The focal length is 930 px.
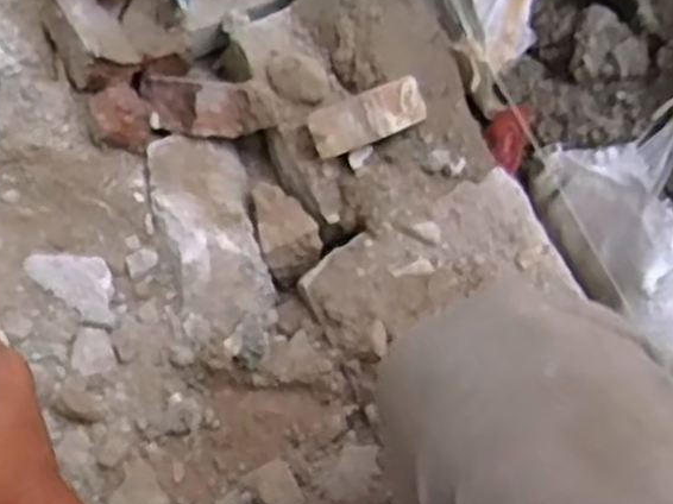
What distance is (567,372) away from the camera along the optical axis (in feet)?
1.429

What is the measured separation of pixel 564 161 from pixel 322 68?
0.713ft

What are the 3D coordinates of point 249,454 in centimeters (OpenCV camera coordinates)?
(-6.8, 15.5, 70.2)

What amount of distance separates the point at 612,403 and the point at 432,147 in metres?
0.379

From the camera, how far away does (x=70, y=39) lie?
789mm

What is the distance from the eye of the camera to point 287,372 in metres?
0.725

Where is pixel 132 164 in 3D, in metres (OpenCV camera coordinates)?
(-0.176, -0.075, 0.782)

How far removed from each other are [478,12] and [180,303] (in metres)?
0.370

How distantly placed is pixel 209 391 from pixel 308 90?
0.263 m

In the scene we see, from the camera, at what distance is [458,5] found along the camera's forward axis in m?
0.814

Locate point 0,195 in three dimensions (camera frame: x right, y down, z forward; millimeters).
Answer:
(-283, -48, 755)

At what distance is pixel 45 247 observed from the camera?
0.740 meters

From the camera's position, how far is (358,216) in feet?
2.515

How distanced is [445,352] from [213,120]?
0.402 metres

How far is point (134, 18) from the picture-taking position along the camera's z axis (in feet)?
2.640

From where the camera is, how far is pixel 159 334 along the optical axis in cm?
73.2

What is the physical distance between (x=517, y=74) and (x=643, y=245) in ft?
0.666

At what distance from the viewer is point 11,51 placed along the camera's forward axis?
77.0 centimetres
